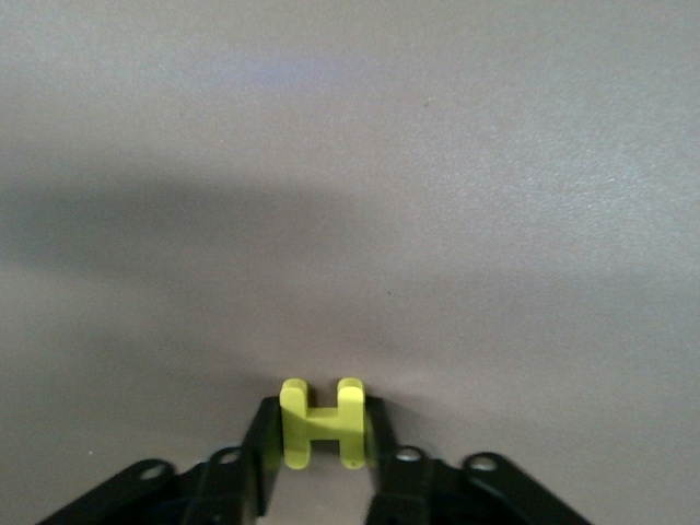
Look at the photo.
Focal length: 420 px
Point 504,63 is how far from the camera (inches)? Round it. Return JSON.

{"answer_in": 5}

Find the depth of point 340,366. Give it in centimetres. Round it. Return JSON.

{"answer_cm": 15}

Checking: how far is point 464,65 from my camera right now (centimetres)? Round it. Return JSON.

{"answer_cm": 14}

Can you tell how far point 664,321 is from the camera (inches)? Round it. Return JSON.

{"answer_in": 6}

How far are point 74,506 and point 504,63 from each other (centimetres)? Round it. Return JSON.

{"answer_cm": 17}

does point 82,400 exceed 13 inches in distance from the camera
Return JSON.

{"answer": false}

